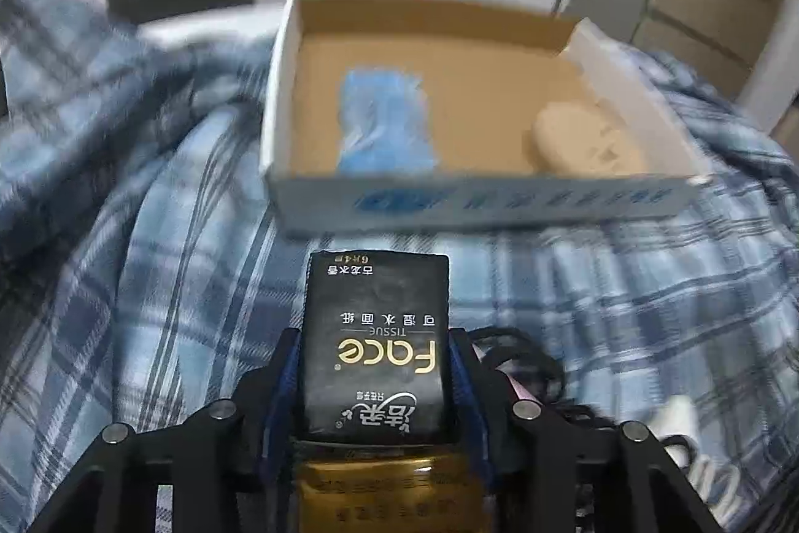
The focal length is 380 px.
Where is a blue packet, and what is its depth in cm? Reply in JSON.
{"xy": [383, 121], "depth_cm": 16.0}
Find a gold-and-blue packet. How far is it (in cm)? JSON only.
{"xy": [392, 520], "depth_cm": 8.4}
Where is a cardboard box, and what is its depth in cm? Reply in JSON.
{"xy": [472, 201], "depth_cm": 14.7}
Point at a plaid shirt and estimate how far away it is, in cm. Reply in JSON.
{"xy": [68, 256], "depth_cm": 13.0}
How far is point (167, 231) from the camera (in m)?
0.14
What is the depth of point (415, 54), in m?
0.25
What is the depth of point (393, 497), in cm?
8.8
